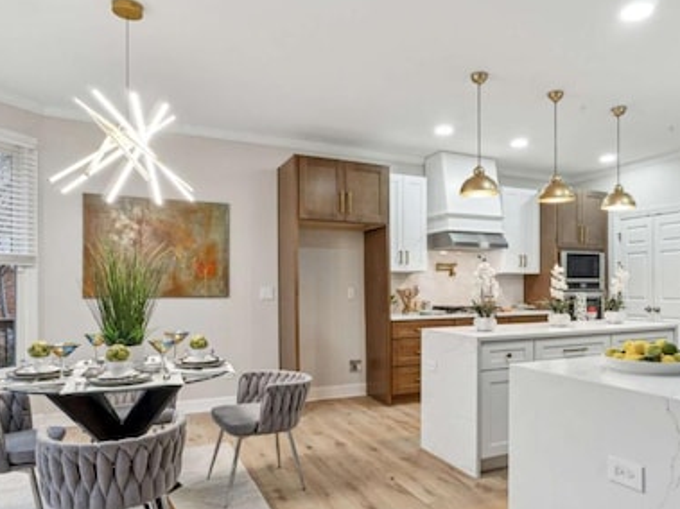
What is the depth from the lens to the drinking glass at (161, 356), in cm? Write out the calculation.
Edges: (155, 339), (171, 379)
True size parallel to the image plane: about 23.5 cm
Size in pixels = sqrt((171 - 155)^2 + (379 - 339)^2) = 43 px
Focal length: about 510 px
Distance from the camera = focal length * true size / size in pixels = 510 * 23.5 / 43 = 278.7 cm
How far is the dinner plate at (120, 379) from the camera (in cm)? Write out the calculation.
Edges: (88, 379), (151, 378)
True size parallel to the image plane: about 29.2 cm
Size in pixels = sqrt((151 - 88)^2 + (379 - 378)^2) = 63 px
Distance from the camera = focal length * true size / size in pixels = 510 * 29.2 / 63 = 236.4 cm
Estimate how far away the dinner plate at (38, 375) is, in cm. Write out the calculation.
Edges: (7, 374), (62, 374)
True size parallel to the image plane: about 25.7 cm
Size in pixels = 62 - 7 = 55 px
Distance from the camera = focal length * true size / size in pixels = 510 * 25.7 / 55 = 238.3 cm
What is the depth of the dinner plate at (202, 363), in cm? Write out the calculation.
Edges: (177, 364), (224, 363)
True size parallel to the image plane: about 25.6 cm
Size in pixels = sqrt((224 - 177)^2 + (364 - 363)^2) = 47 px
Distance from the camera = focal length * true size / size in pixels = 510 * 25.6 / 47 = 277.8 cm
